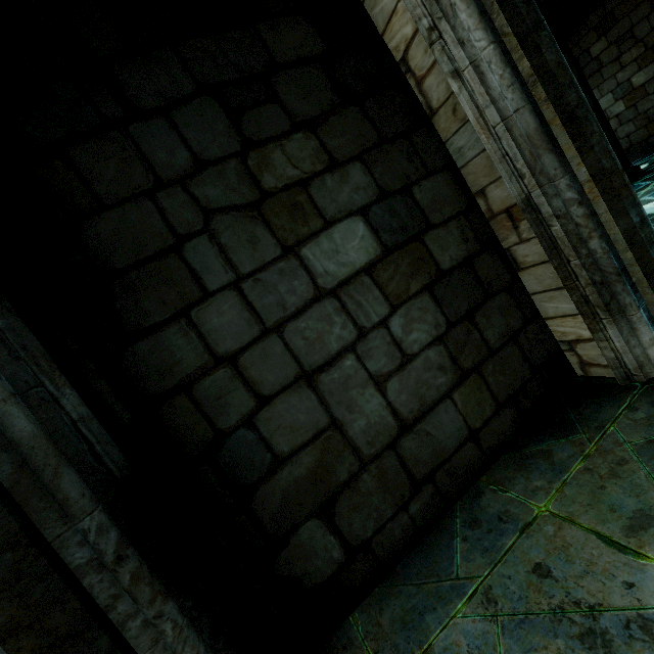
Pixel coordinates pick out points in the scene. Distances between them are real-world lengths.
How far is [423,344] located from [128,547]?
197 cm

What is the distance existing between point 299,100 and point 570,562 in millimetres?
3105

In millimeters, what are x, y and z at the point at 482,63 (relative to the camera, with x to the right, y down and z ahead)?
(992, -1675, 2082)

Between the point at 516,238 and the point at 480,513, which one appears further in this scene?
the point at 516,238

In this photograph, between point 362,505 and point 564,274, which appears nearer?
point 362,505

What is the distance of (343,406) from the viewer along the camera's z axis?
2143mm

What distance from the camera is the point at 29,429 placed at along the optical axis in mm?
1146

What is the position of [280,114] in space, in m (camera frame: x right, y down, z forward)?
(-0.31, -1.42, 2.20)

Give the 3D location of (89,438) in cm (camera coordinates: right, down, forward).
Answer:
(-99, 47, 137)

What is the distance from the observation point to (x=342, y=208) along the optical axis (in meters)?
2.28

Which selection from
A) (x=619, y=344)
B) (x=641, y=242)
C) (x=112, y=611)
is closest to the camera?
(x=112, y=611)

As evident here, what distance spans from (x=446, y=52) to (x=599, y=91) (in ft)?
40.0

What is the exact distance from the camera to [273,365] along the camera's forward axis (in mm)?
2029

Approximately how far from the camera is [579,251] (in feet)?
7.30

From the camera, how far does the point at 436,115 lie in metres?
2.51

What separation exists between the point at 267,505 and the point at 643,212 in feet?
10.3

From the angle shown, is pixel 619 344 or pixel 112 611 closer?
pixel 112 611

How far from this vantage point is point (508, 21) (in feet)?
6.51

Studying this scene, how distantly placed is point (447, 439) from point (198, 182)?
7.83ft

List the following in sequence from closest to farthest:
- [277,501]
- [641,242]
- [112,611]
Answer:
[112,611], [277,501], [641,242]

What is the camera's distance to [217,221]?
2012 mm

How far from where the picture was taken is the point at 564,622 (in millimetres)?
1413

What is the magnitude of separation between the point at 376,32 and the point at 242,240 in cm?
198
